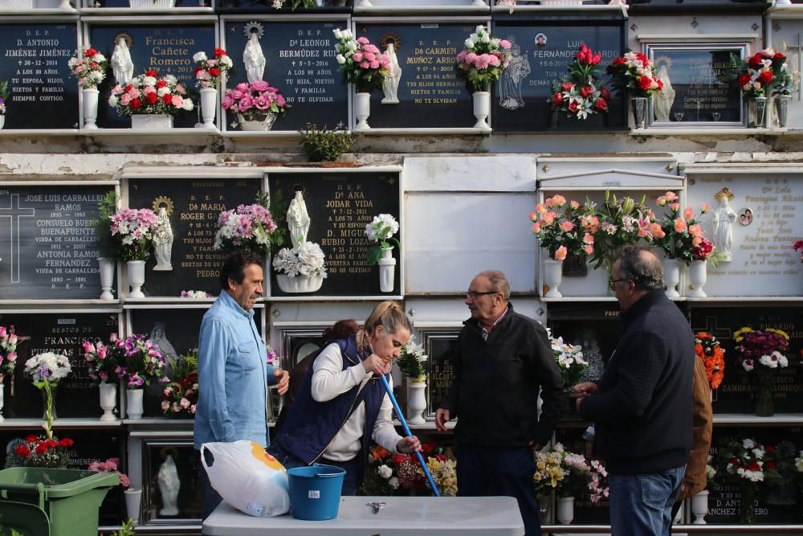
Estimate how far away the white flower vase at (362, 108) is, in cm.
671.1
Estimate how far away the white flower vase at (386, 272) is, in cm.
646.1
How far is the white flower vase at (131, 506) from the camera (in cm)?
634.8
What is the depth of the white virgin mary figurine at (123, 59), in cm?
675.4
